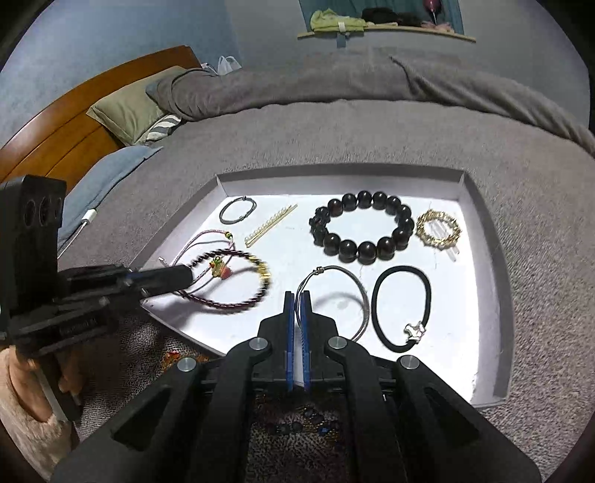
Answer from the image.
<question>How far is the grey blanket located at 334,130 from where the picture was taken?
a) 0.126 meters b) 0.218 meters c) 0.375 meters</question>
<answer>c</answer>
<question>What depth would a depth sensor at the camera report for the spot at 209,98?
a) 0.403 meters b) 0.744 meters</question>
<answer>b</answer>
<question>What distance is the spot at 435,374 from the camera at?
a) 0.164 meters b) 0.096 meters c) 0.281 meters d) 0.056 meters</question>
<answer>d</answer>
